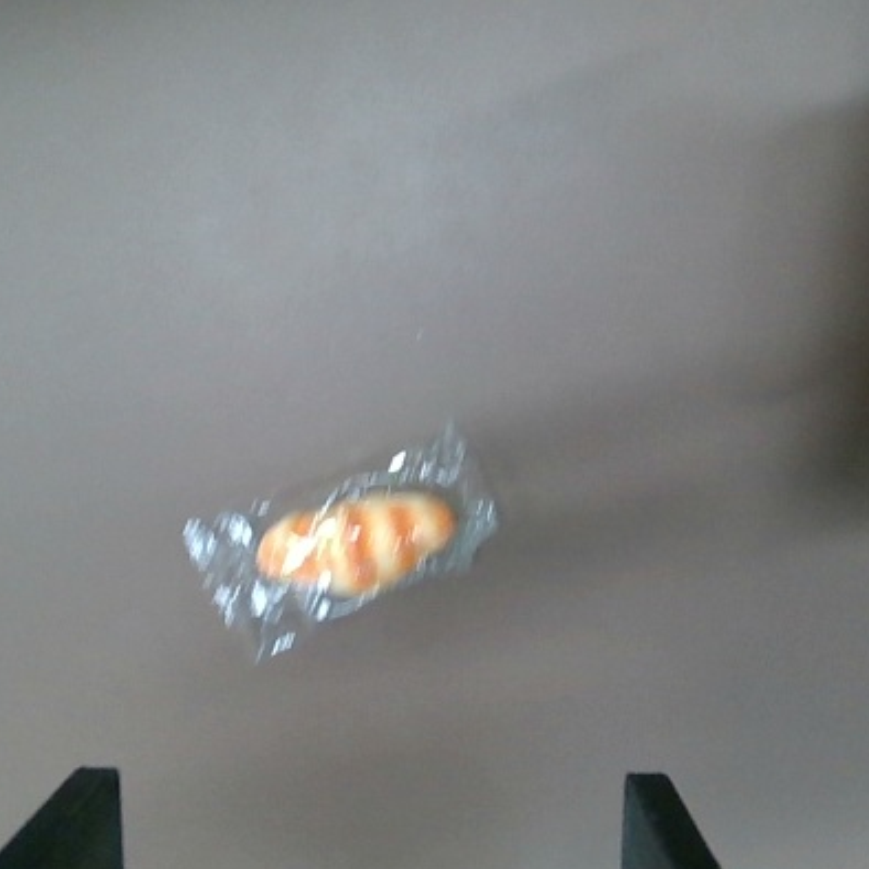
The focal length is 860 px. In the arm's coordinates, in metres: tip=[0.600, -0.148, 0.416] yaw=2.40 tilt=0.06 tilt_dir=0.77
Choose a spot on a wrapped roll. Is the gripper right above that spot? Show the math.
Wrapped roll: pixel (345, 545)
Spot straight below the gripper: (409, 406)
Error right in the image ≈ -0.045 m
Error up in the image ≈ -0.091 m
Image right, in the arm's axes = (cos(yaw), sin(yaw)) = (cos(2.40), sin(2.40)) = (-0.737, 0.675)
Image up, in the arm's axes = (-sin(yaw), cos(yaw)) = (-0.675, -0.737)
Move = error right * image right + error up * image up = -0.045 * (-0.737, 0.675) + (-0.091) * (-0.675, -0.737) = (0.095, 0.037) m
New position = tip + move = (0.600, -0.148) + (0.095, 0.037) = (0.695, -0.111) m
Distance to move = sqrt(0.095^2 + 0.037^2) = 0.102 m
Lined up (within 0.02 m)? 0.102 >= 0.02, so no
